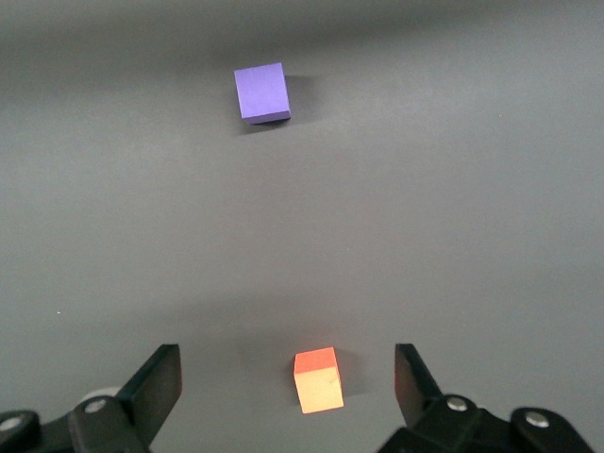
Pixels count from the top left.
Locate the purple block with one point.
(263, 92)
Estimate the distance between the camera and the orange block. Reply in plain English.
Around 51.8 centimeters.
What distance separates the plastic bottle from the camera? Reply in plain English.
No plastic bottle in view, so I can't say.
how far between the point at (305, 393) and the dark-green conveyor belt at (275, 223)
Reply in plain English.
There isn't a dark-green conveyor belt in this view.
